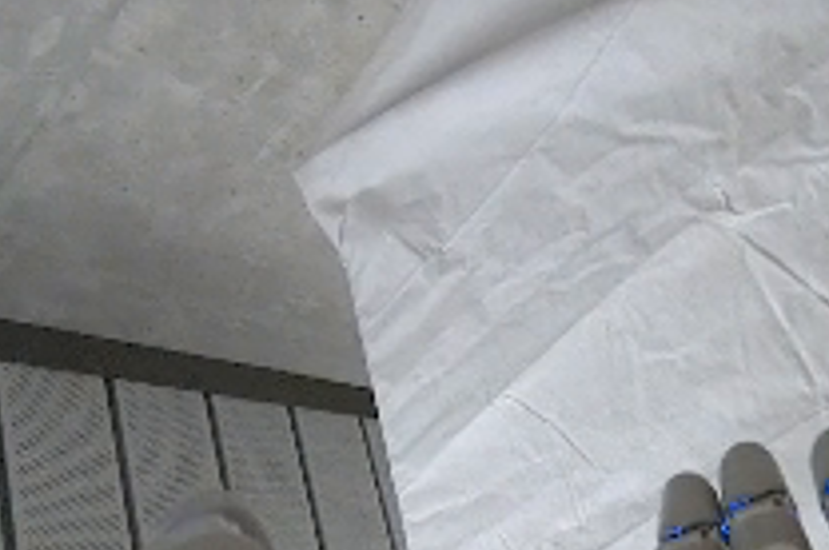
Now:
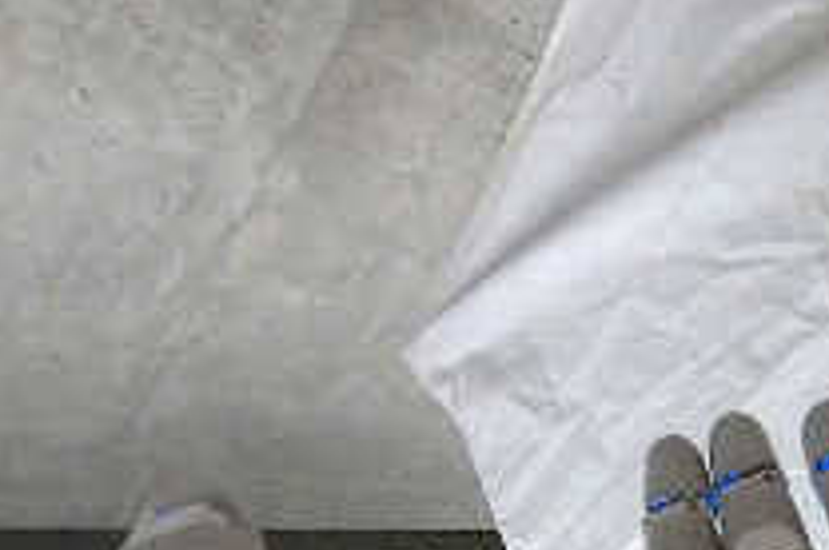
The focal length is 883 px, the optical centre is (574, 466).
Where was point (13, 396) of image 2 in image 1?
out of view
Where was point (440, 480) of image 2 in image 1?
[325, 325]
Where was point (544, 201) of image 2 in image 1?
[459, 40]
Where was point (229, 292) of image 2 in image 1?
[112, 74]
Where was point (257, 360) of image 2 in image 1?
[138, 157]
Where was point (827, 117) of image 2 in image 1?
[745, 3]
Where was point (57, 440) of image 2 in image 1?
out of view
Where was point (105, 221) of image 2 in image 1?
out of view
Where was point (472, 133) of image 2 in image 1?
out of view
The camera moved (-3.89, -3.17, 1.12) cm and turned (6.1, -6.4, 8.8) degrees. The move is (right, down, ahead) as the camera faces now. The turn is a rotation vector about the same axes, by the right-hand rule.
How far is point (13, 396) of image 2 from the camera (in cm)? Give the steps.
In image 1: out of view, so can't triangulate
Estimated depth ~ 126.7 cm
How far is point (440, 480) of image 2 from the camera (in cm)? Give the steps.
In image 1: (325, 325)
Lens distortion: small, but non-square pixels can throw off triangulation
Estimated depth ~ 191.6 cm
